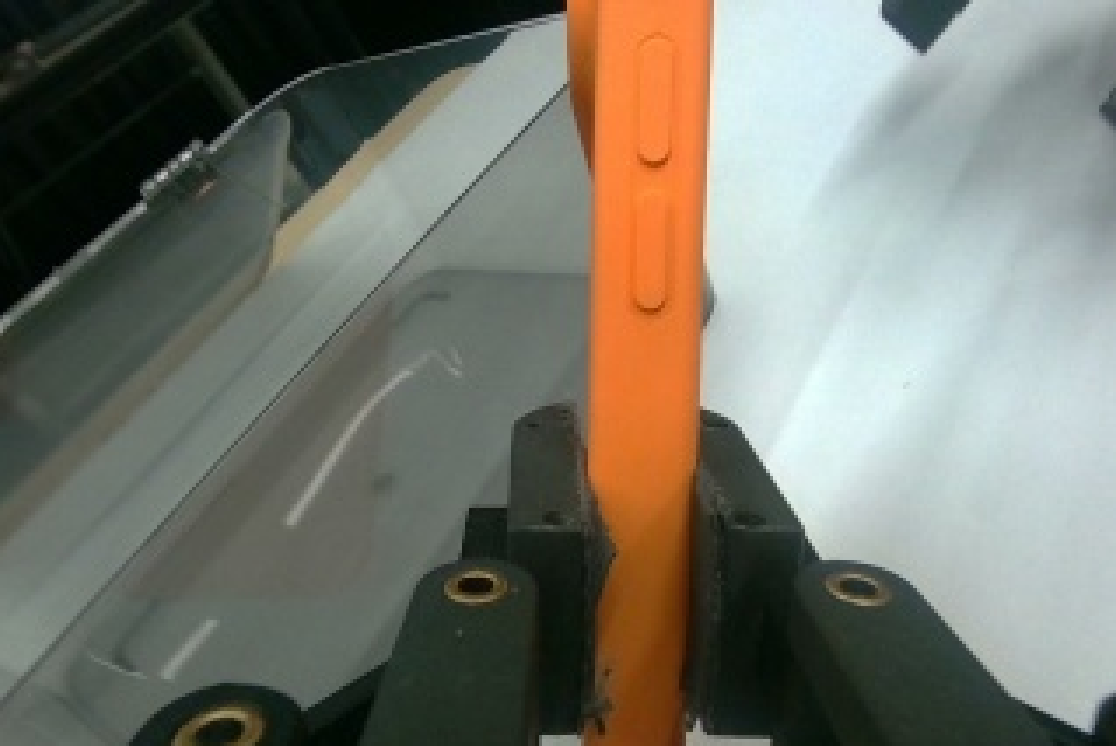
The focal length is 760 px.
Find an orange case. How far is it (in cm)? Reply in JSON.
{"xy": [638, 40], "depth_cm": 8.1}
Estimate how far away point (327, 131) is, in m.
0.308
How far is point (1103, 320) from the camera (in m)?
0.197
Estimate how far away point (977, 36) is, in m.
0.305
